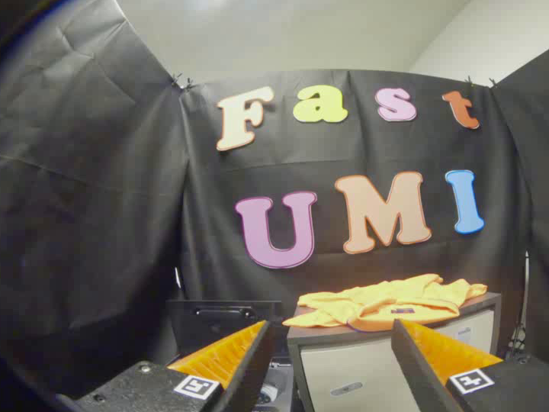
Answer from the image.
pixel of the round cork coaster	not in the image
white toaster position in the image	not in the image
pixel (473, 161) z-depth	32.3 in
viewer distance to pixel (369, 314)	12.2 in
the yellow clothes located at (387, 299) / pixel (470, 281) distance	27.5 in
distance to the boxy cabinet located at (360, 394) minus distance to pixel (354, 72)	-29.3 in
